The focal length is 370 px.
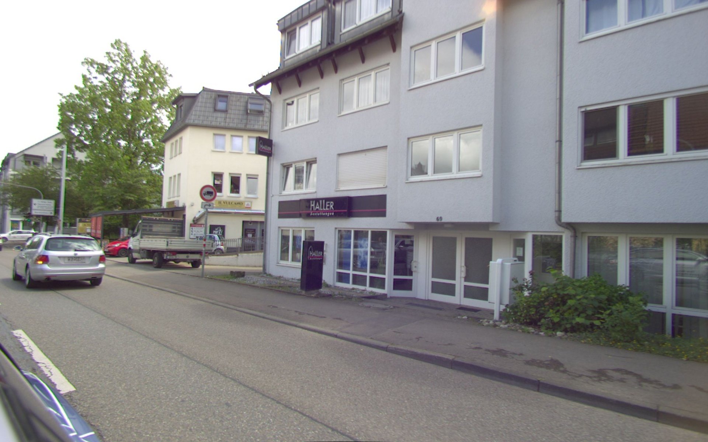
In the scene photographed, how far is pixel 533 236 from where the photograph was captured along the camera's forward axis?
869 centimetres

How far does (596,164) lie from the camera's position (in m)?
7.43

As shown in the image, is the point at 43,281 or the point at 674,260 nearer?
the point at 674,260

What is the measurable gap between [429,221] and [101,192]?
3335 centimetres

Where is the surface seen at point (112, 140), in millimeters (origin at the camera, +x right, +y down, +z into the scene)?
(-22573, -7375, 35187)

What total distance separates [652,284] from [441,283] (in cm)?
538

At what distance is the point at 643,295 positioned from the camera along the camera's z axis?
6.39 metres

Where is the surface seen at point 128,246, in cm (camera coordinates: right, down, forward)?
(-1129, 133, 1890)

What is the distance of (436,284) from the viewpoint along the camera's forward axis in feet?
38.1

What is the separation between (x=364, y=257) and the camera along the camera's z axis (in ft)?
40.5

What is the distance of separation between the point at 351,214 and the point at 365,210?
0.64 metres

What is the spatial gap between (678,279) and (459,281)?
6004 mm

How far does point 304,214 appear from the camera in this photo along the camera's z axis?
1400 cm

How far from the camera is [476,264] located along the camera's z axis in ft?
33.7

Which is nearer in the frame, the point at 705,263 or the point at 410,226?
the point at 705,263

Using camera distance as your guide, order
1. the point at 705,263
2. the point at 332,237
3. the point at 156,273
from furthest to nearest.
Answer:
the point at 156,273, the point at 332,237, the point at 705,263

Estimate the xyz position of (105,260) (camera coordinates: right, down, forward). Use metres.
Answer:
(-6.83, 1.13, 10.33)

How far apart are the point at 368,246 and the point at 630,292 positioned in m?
7.12

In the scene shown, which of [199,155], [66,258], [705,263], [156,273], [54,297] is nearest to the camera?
[705,263]

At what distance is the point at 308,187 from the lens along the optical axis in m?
14.4

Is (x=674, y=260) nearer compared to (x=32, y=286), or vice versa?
(x=674, y=260)

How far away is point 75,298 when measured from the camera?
8.52 metres

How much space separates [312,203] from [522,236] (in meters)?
7.30
